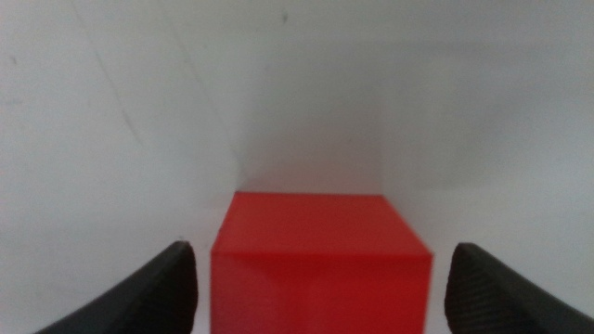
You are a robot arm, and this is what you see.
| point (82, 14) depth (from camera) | 0.12m. |
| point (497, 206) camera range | 0.15m. |
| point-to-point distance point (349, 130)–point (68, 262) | 0.11m. |
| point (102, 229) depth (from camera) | 0.14m. |
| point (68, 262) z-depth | 0.14m. |
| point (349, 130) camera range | 0.14m. |
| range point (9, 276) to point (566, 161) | 0.20m. |
